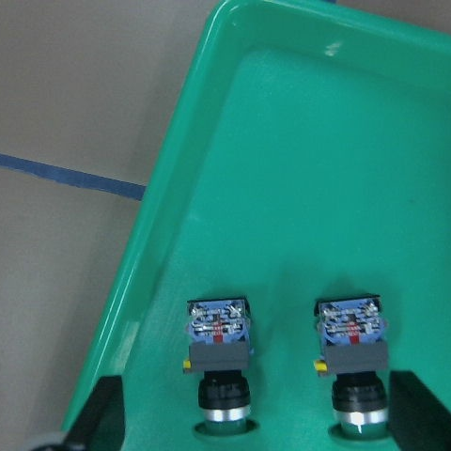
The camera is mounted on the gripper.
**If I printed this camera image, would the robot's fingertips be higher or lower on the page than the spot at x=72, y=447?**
The robot's fingertips are higher in the camera image.

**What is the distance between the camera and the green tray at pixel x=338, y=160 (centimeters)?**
Around 26.3cm.

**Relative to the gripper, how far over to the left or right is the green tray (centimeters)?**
5.9cm to the right, roughly.

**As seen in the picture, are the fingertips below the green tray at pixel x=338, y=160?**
Yes.

